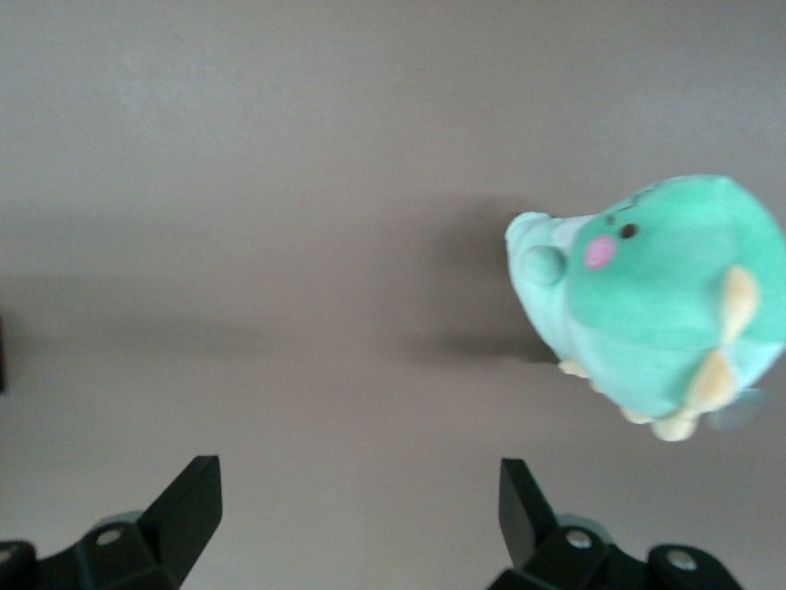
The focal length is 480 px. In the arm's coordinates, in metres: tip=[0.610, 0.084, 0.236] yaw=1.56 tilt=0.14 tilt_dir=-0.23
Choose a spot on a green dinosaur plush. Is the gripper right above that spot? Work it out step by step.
Green dinosaur plush: pixel (653, 295)
Spot straight below the gripper: (388, 297)
Gap right in the picture ≈ 0.130 m
Gap up in the picture ≈ 0.043 m
Picture right, in the arm's axes = (cos(yaw), sin(yaw)) = (cos(1.56), sin(1.56)) = (0.011, 1.000)
Picture up, in the arm's axes = (-sin(yaw), cos(yaw)) = (-1.000, 0.011)
Move = gap right × picture right + gap up × picture up = 0.130 × (0.011, 1.000) + 0.043 × (-1.000, 0.011) = (-0.042, 0.130) m
Target = tip + move = (0.610, 0.084) + (-0.042, 0.130) = (0.568, 0.214) m
Length of the move = √((-0.042)² + 0.130²) = 0.137 m
Lined up (within 0.02 m)? 0.137 ≥ 0.02, so no
